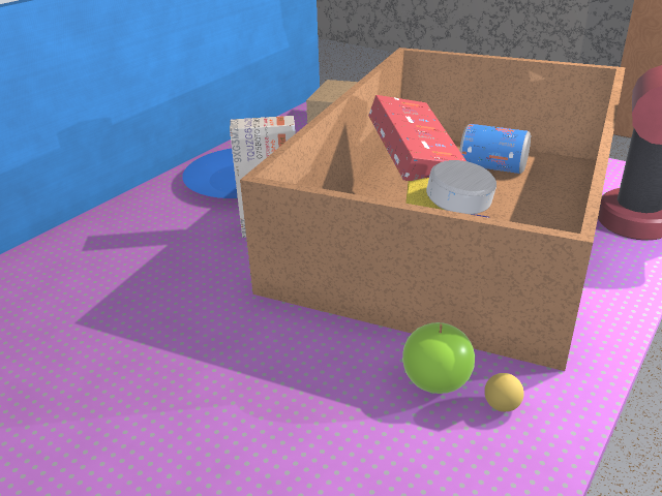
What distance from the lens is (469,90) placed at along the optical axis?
1.22m

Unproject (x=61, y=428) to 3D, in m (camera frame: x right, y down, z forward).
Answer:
(-0.281, 0.188, 0.683)

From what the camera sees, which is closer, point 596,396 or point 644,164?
point 596,396

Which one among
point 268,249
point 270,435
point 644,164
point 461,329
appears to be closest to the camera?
point 270,435

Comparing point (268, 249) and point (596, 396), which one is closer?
point (596, 396)

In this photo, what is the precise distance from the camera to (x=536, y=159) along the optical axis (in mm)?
1196

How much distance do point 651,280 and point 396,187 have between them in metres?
0.42

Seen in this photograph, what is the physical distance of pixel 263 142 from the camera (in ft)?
3.01

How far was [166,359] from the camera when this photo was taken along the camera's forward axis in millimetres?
769

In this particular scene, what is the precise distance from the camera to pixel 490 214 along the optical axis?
103.1cm

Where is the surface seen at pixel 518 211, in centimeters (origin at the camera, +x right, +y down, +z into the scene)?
(29.8, -5.8, 103.7)

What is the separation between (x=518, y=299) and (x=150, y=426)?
414 millimetres

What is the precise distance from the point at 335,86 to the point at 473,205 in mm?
634

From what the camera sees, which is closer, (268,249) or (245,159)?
(268,249)

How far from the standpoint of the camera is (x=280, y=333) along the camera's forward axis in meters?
0.80

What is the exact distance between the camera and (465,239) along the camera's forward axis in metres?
0.70

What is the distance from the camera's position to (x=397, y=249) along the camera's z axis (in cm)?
74.1

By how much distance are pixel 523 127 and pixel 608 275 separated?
0.42 metres

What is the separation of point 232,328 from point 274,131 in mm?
283

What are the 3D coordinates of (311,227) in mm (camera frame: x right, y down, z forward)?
(-23, -24, 775)

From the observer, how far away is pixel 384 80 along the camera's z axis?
1.16 meters

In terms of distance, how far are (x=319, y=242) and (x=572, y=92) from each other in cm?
62.8

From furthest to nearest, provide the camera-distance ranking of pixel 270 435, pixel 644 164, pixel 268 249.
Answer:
pixel 644 164, pixel 268 249, pixel 270 435
